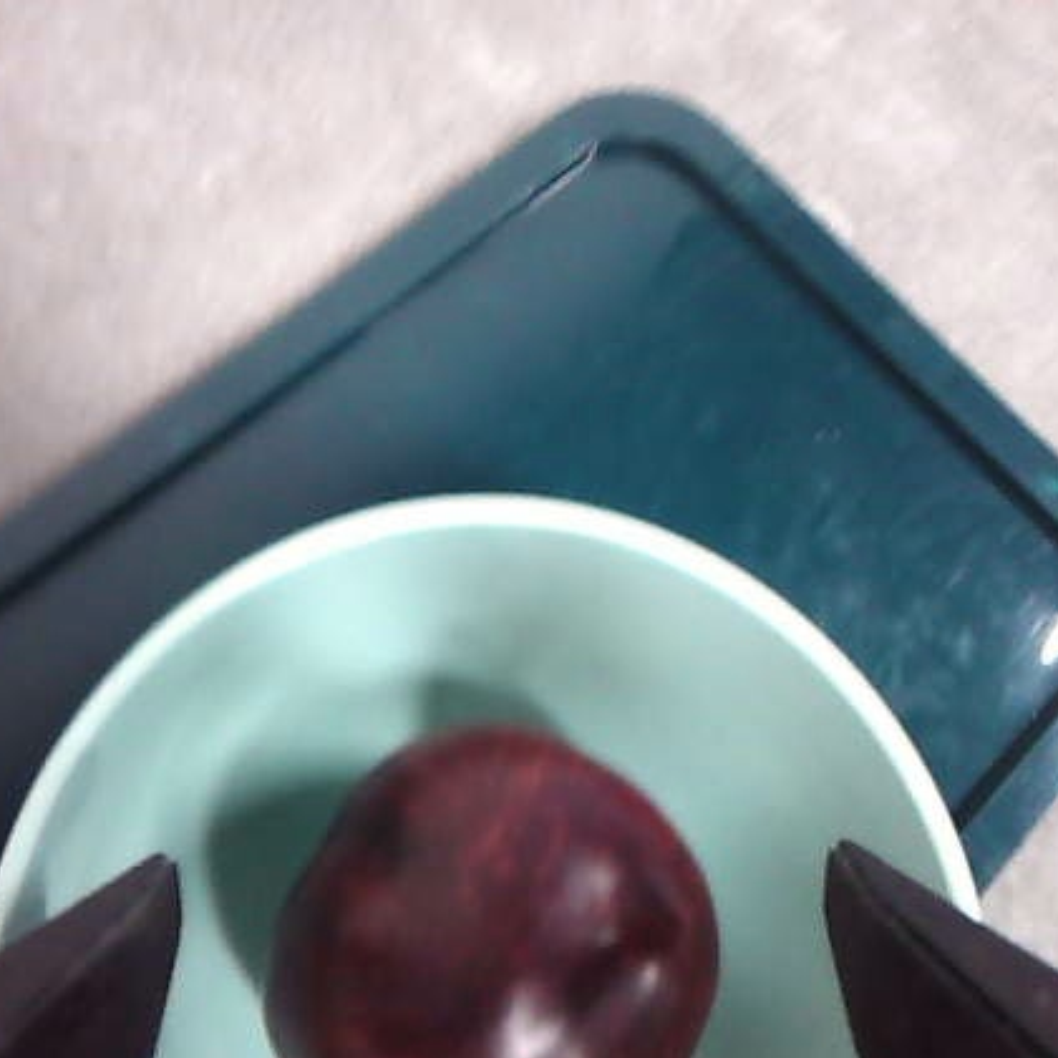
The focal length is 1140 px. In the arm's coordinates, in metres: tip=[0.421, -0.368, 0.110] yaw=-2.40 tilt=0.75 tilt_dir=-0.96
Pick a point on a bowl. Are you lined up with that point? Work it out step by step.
Bowl: pixel (391, 623)
Going straight down, the gripper lands at: (500, 899)
Offset right in the picture ≈ -0.014 m
Offset up in the picture ≈ 0.044 m
Picture right, in the arm's axes = (cos(yaw), sin(yaw)) = (cos(-2.40), sin(-2.40)) = (-0.737, -0.675)
Picture up, in the arm's axes = (-sin(yaw), cos(yaw)) = (0.675, -0.737)
Move = offset right · picture right + offset up · picture up = -0.014 · (-0.737, -0.675) + 0.044 · (0.675, -0.737) = (0.040, -0.023) m
New position = tip + move = (0.421, -0.368) + (0.040, -0.023) = (0.461, -0.391) m
Length of the move = √(0.040² + (-0.023)²) = 0.046 m
Lined up (within 0.02 m)? 0.046 ≥ 0.02, so no
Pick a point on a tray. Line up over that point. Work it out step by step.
Tray: pixel (620, 326)
Going straight down, the gripper lands at: (500, 899)
Offset right in the picture ≈ 0.030 m
Offset up in the picture ≈ 0.120 m
Picture right, in the arm's axes = (cos(yaw), sin(yaw)) = (cos(-2.40), sin(-2.40)) = (-0.737, -0.675)
Picture up, in the arm's axes = (-sin(yaw), cos(yaw)) = (0.675, -0.737)
Move = offset right · picture right + offset up · picture up = 0.030 · (-0.737, -0.675) + 0.120 · (0.675, -0.737) = (0.059, -0.109) m
New position = tip + move = (0.421, -0.368) + (0.059, -0.109) = (0.480, -0.477) m
Length of the move = √(0.059² + (-0.109)²) = 0.124 m
Lined up to begin with (within 0.02 m)? 0.124 ≥ 0.02, so no
